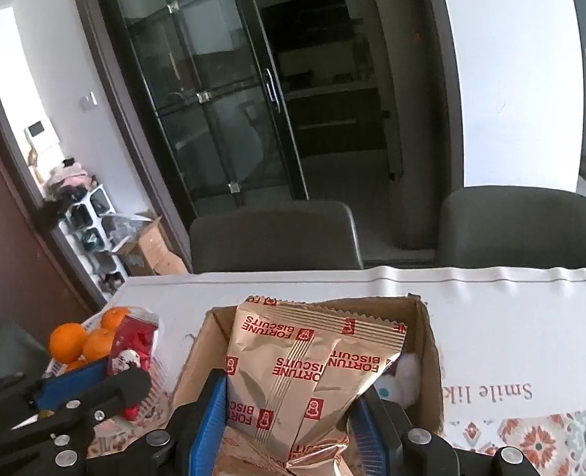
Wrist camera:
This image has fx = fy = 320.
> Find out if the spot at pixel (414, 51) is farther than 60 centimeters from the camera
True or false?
true
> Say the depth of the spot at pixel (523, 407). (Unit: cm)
28.4
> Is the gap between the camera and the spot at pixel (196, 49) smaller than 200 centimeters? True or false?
true
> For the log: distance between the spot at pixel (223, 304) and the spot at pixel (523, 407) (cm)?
53.5
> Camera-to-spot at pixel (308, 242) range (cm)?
61.6
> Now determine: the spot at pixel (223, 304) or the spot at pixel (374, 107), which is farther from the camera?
spot at pixel (374, 107)
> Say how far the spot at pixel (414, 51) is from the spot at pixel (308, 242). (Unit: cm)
113.2
